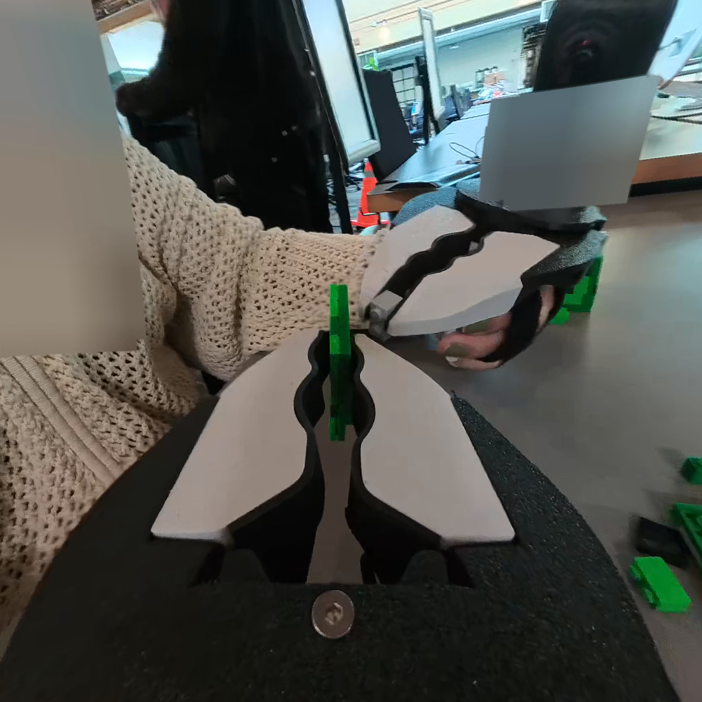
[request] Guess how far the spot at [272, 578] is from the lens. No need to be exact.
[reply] 16 cm
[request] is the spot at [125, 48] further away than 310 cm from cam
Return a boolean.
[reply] true
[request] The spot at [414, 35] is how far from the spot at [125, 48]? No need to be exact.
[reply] 387 cm
